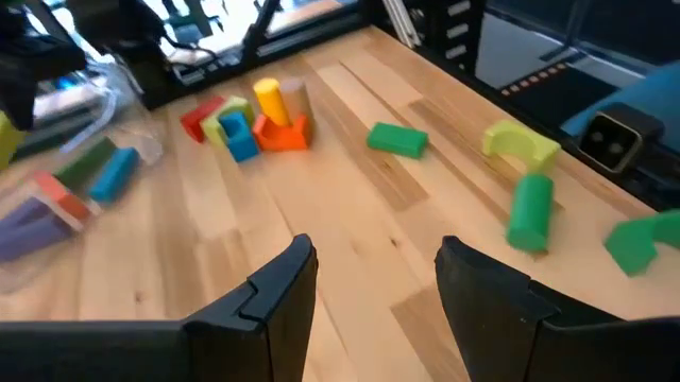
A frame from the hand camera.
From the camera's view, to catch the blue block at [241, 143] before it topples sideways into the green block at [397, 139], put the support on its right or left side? right
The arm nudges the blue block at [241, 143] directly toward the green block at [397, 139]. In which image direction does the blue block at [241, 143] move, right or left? right
